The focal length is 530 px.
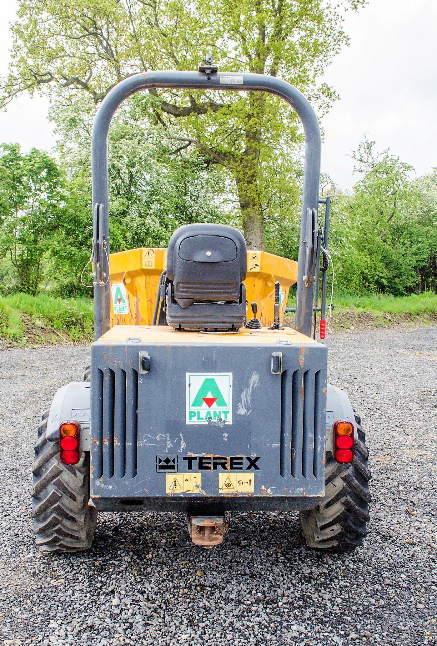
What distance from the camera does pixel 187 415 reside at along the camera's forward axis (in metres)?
2.48

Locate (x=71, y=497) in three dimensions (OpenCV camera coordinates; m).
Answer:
(-0.79, 0.94, 2.84)

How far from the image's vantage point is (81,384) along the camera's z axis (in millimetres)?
3195

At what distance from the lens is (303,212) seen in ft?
10.2

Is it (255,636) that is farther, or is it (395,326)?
(395,326)

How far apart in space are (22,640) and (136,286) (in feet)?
10.6

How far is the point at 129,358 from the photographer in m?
2.47

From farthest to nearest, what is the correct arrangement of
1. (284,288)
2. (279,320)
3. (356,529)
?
(284,288) → (279,320) → (356,529)

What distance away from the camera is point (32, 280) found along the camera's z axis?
14.3m

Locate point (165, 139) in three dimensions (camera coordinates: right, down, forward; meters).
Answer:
(-1.76, -6.05, 17.44)

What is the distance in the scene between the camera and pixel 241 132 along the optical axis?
16.9 meters

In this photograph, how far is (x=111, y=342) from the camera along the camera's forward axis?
8.17 feet

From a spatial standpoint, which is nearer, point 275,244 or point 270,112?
point 270,112

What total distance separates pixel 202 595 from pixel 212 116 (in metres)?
15.4

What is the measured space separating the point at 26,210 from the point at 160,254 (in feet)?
33.9

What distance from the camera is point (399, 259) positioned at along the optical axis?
25.2m

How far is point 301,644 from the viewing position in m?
2.40

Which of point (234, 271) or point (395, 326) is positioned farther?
point (395, 326)

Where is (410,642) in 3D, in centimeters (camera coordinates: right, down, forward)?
(88, 147, 243)

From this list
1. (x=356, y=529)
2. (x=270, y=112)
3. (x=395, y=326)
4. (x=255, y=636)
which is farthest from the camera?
(x=395, y=326)

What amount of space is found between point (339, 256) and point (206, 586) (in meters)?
20.4

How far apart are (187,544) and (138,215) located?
13.0 metres

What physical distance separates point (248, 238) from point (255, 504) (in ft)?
45.2
